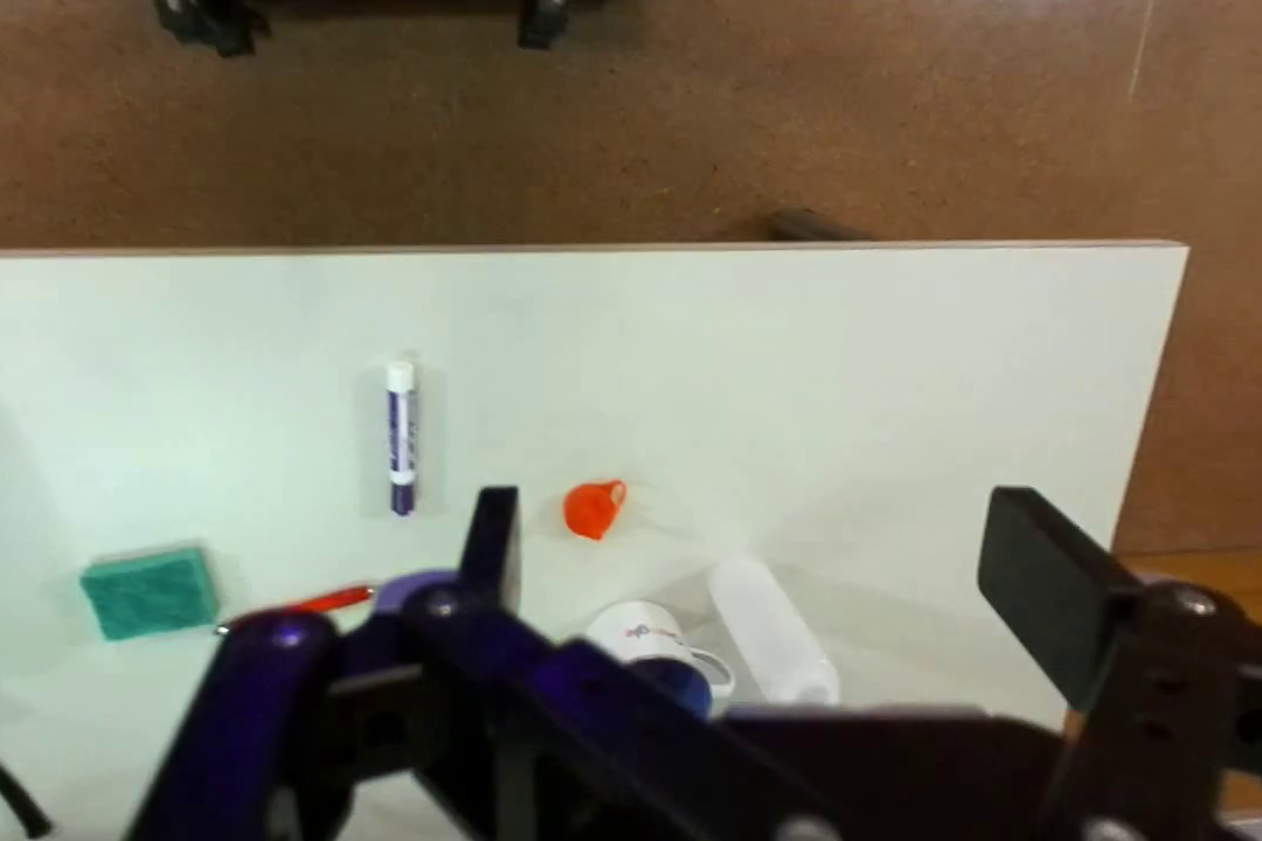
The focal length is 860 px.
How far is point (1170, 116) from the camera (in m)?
1.472
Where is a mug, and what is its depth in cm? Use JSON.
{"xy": [639, 631], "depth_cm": 67.9}
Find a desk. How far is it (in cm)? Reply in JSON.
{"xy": [826, 361], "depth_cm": 67.2}
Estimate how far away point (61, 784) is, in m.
0.707
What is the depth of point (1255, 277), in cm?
163.0
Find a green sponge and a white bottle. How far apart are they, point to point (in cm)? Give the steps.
Green sponge: pixel (148, 595), depth: about 64.2 cm
White bottle: pixel (771, 633), depth: about 61.2 cm
Gap across the image: about 46.0 cm
Depth gap = 64.2 - 61.2 = 3.0 cm
Total distance = sqrt(gap across the image^2 + depth gap^2) = sqrt(46.0^2 + 3.0^2) = 46.1 cm
